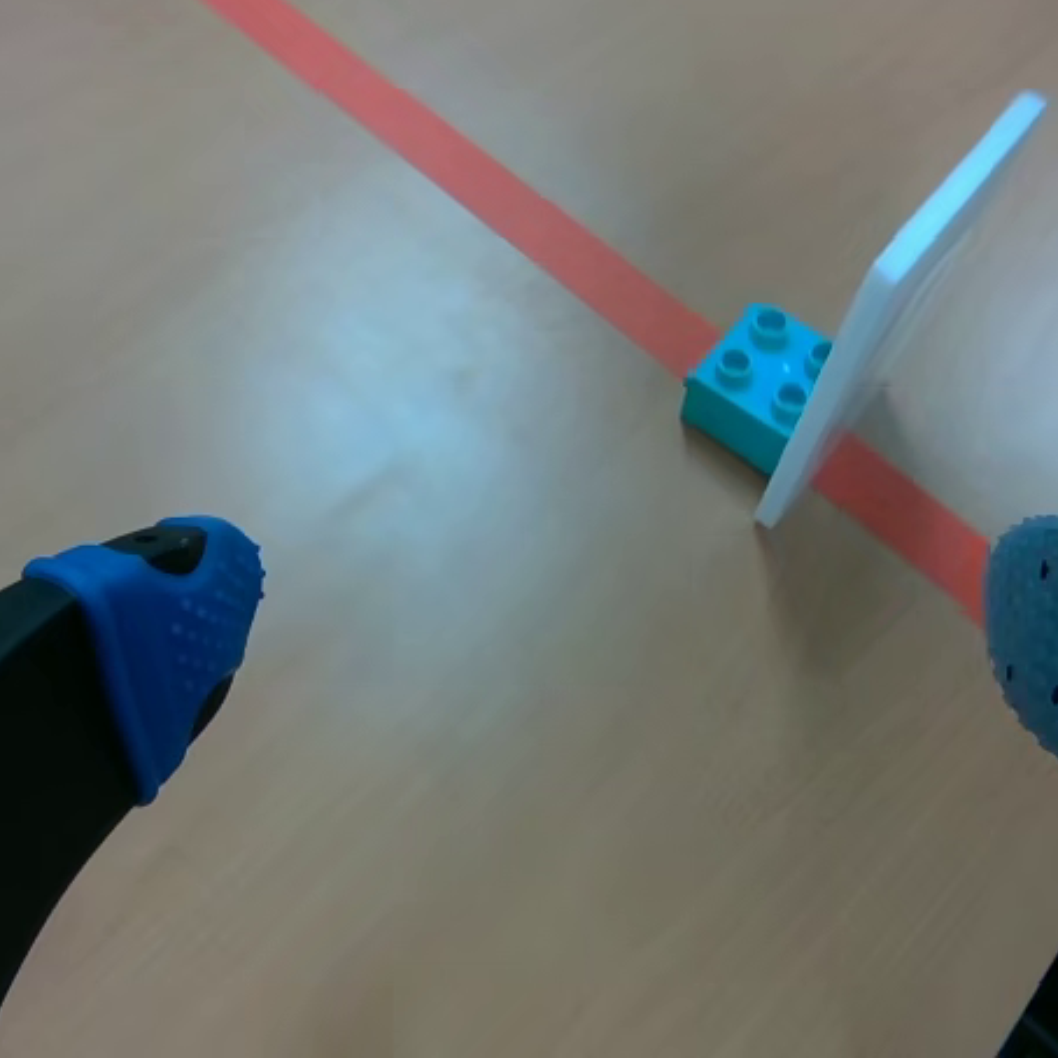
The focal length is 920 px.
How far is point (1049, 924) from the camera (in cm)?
19.5
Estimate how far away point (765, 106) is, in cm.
27.5
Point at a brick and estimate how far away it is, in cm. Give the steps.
Position in the image: (753, 381)
Edges: (719, 444), (794, 318)
Size in pixels = √((794 - 719)² + (444 - 318)²) = 147 px
Real size ≈ 3.5 cm
Distance from the camera = focal length × real size / size in pixels = 920 × 3.5 / 147 = 21.9 cm
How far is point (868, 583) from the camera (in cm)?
22.1
